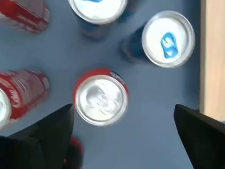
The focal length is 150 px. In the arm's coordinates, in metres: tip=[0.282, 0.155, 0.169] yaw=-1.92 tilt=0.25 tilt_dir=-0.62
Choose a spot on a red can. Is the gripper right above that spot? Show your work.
Red can: pixel (101, 99)
Spot straight below the gripper: (119, 97)
Offset right in the picture ≈ -0.018 m
Offset up in the picture ≈ -0.002 m
Picture right, in the arm's axes = (cos(yaw), sin(yaw)) = (cos(-1.92), sin(-1.92)) = (-0.342, -0.940)
Picture up, in the arm's axes = (-sin(yaw), cos(yaw)) = (0.940, -0.342)
Move = offset right × picture right + offset up × picture up = -0.018 × (-0.342, -0.940) + (-0.002) × (0.940, -0.342) = (0.004, 0.018) m
Target = tip + move = (0.282, 0.155) + (0.004, 0.018) = (0.286, 0.173) m
Distance to move = √(0.004² + 0.018²) = 0.018 m
Lined up (within 0.02 m)? 0.018 < 0.02, so yes
